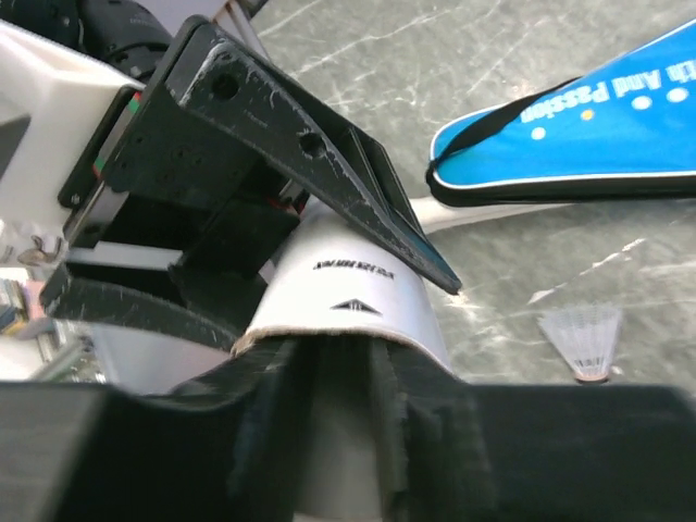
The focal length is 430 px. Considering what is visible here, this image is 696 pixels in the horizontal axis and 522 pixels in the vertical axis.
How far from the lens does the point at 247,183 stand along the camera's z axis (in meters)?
0.178

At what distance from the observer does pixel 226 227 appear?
184mm

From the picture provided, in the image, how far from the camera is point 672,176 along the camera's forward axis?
0.983ft

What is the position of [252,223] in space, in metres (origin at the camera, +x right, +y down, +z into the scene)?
(-0.046, -0.016, 0.191)

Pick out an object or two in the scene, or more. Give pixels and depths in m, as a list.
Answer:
- shuttlecock (585, 339): 0.376 m

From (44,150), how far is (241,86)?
6.6 centimetres

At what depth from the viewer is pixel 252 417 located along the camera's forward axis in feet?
0.231

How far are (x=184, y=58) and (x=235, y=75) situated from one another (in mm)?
15

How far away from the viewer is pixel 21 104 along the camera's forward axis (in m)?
0.119

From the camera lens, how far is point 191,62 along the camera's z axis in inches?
4.61

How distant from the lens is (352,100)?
19.75 inches

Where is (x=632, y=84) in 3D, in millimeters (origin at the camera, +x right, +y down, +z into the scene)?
(222, -140, 340)

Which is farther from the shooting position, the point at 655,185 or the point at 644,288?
the point at 644,288

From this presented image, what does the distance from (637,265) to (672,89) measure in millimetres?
142

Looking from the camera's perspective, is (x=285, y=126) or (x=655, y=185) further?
(x=655, y=185)

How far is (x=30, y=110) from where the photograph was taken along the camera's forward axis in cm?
12.0

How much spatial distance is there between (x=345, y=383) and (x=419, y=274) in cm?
5.9

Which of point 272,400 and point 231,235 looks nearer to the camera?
point 272,400
